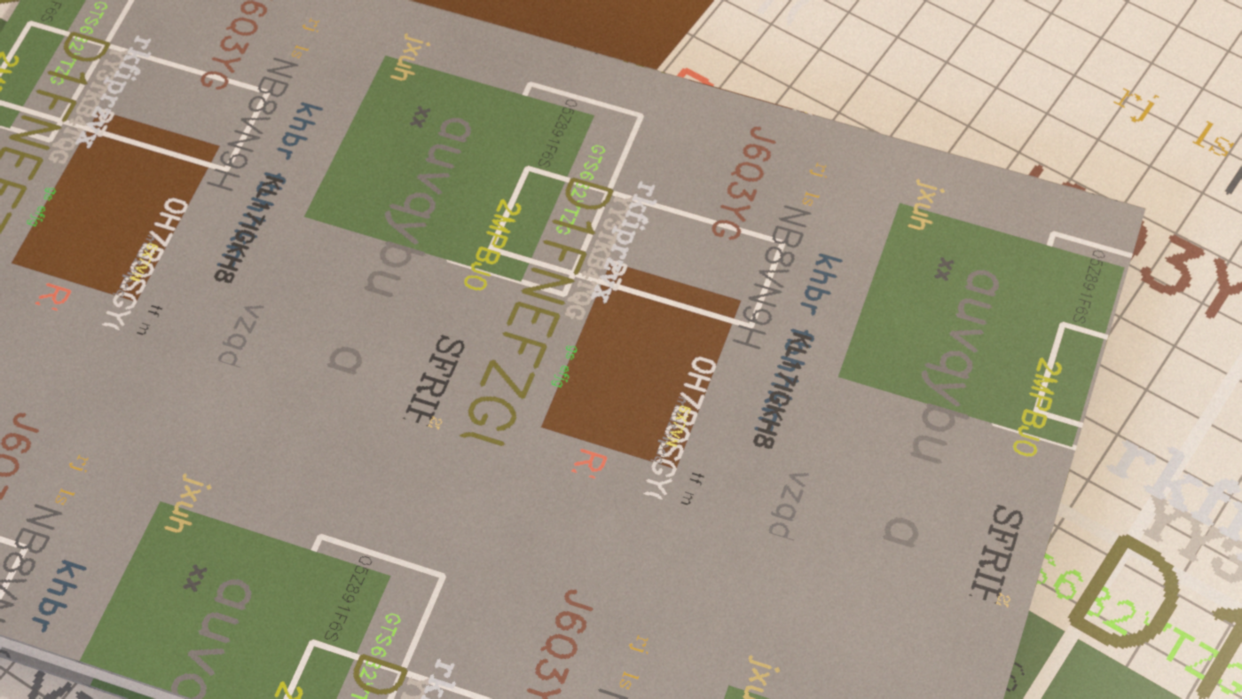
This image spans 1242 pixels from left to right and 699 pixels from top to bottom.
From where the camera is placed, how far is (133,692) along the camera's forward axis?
414 millimetres

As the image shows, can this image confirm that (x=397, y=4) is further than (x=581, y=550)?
Yes

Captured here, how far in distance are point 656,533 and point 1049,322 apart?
8.2 cm

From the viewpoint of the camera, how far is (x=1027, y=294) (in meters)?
0.444

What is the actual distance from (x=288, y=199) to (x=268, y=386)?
4.0 cm

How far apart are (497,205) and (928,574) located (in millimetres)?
105

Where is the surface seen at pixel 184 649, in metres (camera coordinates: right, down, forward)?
(-0.072, 0.049, 0.407)

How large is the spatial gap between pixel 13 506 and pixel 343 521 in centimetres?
5.6

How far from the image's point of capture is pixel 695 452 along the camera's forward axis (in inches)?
16.81

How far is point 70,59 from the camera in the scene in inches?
18.51

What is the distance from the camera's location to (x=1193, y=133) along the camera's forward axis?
0.477 meters

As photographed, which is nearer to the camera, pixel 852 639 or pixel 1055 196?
pixel 852 639

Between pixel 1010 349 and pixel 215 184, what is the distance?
0.483ft

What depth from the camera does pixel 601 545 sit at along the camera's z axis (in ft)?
1.370

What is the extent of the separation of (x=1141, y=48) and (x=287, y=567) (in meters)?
0.198

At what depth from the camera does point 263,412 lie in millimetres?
430

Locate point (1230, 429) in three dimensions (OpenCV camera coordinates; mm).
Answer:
(109, 14, 443)

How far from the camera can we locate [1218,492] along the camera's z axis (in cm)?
43.6

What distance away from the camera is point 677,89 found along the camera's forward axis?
1.535ft

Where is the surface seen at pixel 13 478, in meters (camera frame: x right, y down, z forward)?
(-0.103, 0.022, 0.423)

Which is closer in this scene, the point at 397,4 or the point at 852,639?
the point at 852,639
